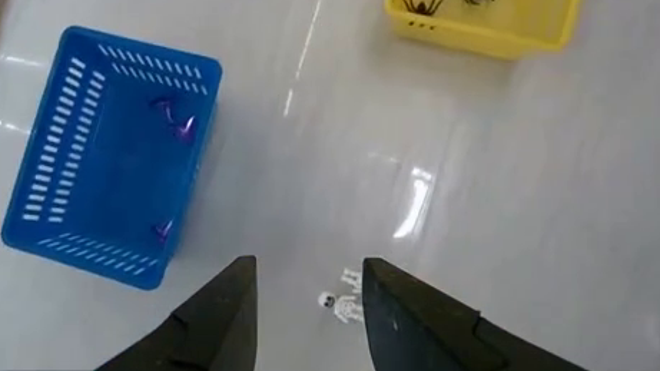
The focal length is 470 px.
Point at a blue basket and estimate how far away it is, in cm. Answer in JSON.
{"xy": [115, 149], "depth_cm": 35.4}
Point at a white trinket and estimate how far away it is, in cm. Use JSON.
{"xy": [344, 308], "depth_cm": 32.8}
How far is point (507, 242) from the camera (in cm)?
32.4
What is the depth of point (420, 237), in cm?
33.1
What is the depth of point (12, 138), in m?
0.369
